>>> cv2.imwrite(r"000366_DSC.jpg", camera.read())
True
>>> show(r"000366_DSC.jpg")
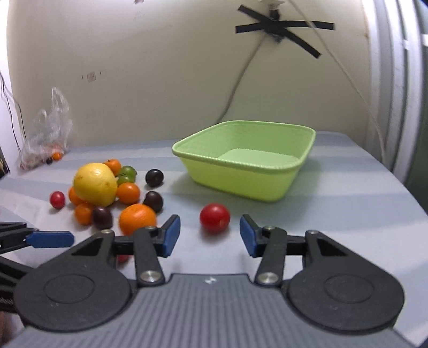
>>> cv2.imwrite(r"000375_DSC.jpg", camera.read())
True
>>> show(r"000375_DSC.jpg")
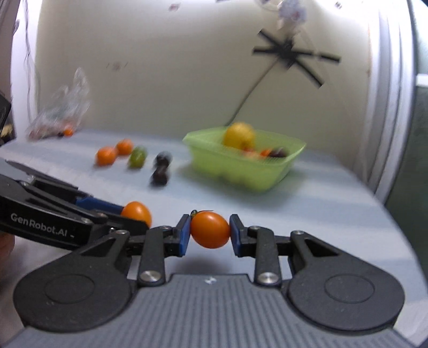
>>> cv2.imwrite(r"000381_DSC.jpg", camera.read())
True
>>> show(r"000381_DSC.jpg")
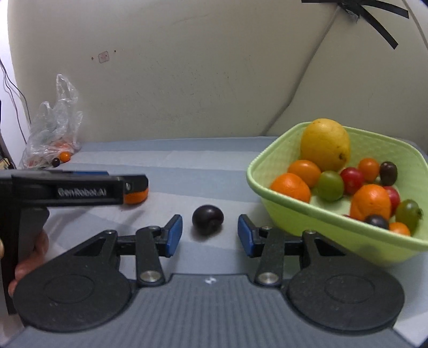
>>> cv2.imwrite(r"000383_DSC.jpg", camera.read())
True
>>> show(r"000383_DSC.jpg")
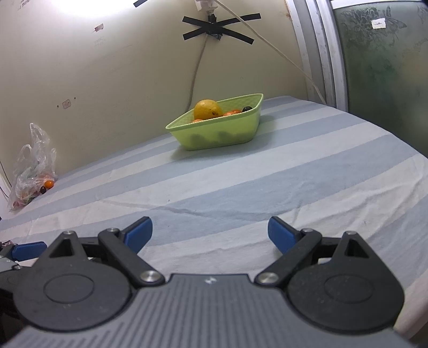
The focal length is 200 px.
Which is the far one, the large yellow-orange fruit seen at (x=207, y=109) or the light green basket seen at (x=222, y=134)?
large yellow-orange fruit
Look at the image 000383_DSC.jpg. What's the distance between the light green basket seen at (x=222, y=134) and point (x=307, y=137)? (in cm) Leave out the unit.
13.7
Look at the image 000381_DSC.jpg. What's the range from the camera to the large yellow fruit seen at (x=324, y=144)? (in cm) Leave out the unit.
17.9
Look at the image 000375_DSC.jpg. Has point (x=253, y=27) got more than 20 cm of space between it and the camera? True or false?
true
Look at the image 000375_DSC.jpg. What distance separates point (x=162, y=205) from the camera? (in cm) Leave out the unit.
23.9
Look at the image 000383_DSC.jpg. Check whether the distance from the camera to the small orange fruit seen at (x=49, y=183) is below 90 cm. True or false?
true
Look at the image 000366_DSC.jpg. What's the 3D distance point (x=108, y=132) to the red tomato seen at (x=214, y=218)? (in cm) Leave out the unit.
50.0
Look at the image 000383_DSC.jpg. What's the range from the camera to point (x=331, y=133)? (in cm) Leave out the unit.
26.5
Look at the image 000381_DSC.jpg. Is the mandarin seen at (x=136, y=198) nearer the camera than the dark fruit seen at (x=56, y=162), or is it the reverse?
mandarin
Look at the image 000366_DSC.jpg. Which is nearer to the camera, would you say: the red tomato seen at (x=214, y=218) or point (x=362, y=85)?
red tomato seen at (x=214, y=218)
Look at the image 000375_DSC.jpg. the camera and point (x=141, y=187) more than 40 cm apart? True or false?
false
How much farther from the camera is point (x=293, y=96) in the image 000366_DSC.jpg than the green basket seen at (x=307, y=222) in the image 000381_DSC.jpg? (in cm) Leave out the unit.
28.6
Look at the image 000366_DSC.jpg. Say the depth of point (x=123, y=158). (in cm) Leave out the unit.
41.5
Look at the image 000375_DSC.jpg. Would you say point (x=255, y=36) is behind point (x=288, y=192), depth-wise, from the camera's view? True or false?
true
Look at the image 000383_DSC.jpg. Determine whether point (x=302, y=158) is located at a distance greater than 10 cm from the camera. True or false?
true
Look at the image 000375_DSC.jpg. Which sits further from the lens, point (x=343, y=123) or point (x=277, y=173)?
point (x=343, y=123)
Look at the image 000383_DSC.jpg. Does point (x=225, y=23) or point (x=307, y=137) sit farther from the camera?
point (x=225, y=23)
